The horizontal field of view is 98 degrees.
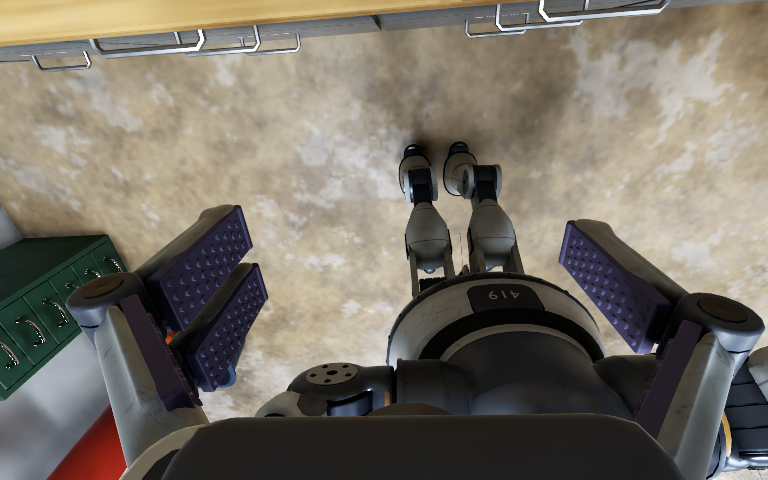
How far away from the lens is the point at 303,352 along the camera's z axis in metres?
1.81

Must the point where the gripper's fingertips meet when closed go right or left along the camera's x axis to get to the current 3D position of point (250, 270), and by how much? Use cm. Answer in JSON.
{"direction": "left", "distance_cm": 6.1}

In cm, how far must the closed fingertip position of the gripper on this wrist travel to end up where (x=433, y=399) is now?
25.3

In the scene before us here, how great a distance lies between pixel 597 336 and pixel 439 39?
1.01 metres

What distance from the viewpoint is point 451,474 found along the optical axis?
19 mm

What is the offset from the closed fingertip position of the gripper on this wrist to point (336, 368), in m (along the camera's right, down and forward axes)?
(-0.064, 0.147, 0.257)

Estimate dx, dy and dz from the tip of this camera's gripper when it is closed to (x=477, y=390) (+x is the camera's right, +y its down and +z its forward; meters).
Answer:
(0.087, 0.149, 0.206)

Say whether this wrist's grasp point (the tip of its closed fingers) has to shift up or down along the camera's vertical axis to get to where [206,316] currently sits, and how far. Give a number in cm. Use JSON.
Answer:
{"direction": "down", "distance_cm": 2.2}

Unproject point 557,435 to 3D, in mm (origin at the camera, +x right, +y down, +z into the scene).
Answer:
(10, 12, 20)

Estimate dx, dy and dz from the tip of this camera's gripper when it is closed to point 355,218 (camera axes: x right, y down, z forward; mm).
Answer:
(-128, -94, 1275)

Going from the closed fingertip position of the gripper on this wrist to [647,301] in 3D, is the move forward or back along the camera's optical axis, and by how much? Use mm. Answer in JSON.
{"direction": "back", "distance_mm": 47}

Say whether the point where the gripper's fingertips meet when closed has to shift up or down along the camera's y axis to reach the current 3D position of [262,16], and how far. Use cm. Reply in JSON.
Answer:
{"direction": "up", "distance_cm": 21.1}

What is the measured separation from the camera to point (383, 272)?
153.8cm

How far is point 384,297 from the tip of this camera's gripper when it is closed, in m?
1.50

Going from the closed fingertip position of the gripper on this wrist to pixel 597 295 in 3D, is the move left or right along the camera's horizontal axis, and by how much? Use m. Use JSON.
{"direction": "right", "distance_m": 0.061}

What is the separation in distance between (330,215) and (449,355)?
106.2cm

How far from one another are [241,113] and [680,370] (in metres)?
1.38

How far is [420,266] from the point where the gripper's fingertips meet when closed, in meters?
0.68

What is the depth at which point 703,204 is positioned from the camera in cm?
132.8

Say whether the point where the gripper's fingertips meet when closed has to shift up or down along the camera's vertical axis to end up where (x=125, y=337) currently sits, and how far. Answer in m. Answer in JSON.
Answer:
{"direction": "down", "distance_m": 0.016}
